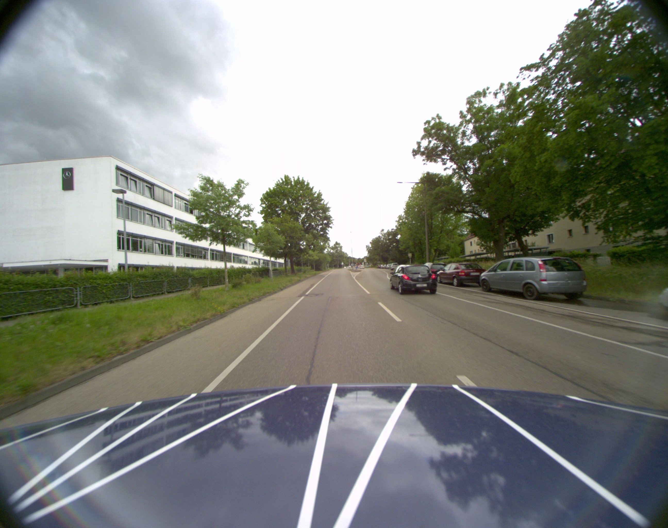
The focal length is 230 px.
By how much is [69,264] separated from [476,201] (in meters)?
37.9

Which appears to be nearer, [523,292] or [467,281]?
[523,292]

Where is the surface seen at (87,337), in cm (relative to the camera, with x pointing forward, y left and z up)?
(473, 500, -143)

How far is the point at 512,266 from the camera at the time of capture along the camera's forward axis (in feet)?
31.9

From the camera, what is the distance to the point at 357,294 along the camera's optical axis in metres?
12.5

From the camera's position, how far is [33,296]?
27.5ft

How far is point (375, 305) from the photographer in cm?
917

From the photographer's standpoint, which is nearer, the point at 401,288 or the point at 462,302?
the point at 462,302

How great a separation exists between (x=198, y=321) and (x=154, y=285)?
1014 centimetres

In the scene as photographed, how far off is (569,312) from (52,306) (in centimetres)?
1805

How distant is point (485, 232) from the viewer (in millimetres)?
23486

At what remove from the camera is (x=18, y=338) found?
15.6 ft

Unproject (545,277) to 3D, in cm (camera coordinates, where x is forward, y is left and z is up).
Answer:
(814, -730, -37)

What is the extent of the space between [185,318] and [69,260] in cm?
2534

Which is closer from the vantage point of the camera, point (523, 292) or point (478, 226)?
point (523, 292)

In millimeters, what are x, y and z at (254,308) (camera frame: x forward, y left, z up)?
(9460, 3249, -1704)

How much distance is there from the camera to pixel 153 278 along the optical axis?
46.2ft

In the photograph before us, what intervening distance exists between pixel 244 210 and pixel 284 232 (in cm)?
1293

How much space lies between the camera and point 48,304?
882 cm

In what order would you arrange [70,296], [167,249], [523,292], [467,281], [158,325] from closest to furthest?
1. [158,325]
2. [523,292]
3. [70,296]
4. [467,281]
5. [167,249]

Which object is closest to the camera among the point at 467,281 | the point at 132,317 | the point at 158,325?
the point at 158,325

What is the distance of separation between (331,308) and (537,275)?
7518 millimetres

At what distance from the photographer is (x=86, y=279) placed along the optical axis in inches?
411
